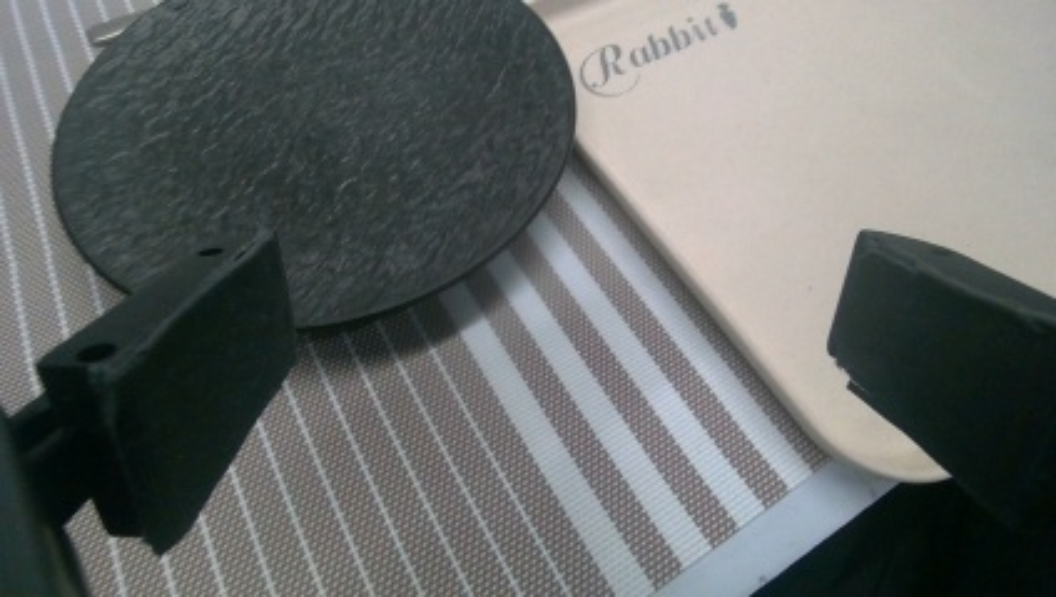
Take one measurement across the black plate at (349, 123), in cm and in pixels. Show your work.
True span ≈ 19.5 cm
Edge pixels: (53, 162), (564, 162)
Apparent span = 564 - 53 = 511 px
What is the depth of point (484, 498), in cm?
17.5
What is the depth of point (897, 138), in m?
0.248
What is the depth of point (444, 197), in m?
0.208
